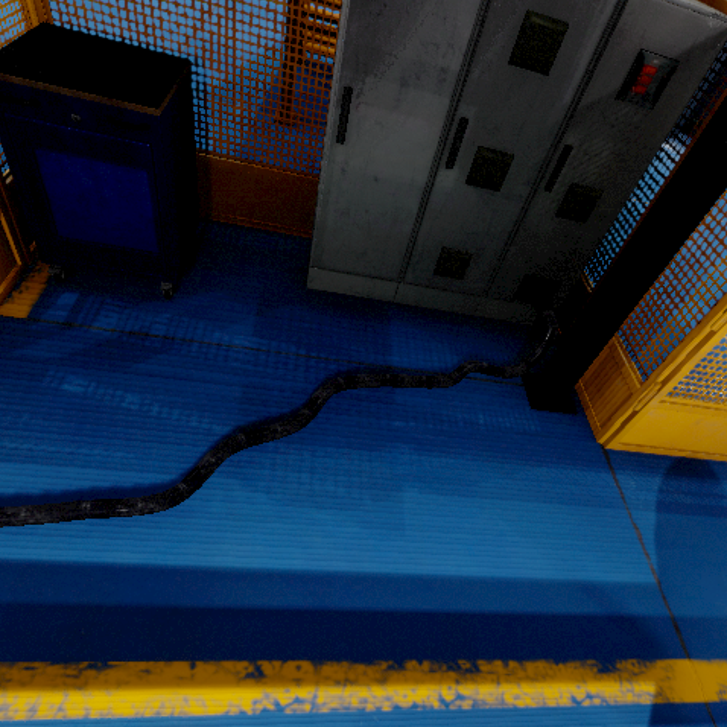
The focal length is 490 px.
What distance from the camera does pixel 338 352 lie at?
137 inches

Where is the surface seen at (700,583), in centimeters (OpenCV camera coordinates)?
(202, 132, 268)

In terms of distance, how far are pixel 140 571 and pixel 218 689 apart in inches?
25.0

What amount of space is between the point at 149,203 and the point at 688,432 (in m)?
3.79

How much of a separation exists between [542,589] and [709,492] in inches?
66.3

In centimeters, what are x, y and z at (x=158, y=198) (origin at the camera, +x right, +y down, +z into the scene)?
(-117, -93, 300)

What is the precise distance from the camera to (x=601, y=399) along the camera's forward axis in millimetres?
3416

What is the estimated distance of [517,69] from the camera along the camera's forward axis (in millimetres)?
2860

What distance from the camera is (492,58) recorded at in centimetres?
283

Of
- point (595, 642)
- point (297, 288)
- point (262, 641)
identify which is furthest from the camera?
point (297, 288)

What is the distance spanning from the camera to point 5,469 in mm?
2429

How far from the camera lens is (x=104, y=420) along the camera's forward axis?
8.94 ft

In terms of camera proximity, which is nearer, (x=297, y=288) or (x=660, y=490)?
(x=660, y=490)

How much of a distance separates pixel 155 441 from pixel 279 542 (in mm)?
888

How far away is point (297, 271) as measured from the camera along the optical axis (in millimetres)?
4046

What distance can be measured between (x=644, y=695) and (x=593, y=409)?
6.13 ft

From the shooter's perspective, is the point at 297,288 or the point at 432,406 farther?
the point at 297,288

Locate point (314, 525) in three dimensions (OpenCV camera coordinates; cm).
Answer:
(-26, 86, 251)

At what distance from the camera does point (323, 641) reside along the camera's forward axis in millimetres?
2109

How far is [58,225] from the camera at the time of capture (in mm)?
3135

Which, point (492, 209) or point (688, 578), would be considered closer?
point (688, 578)

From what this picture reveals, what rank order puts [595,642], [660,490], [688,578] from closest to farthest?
[595,642] → [688,578] → [660,490]

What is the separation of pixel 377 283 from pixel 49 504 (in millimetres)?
2570
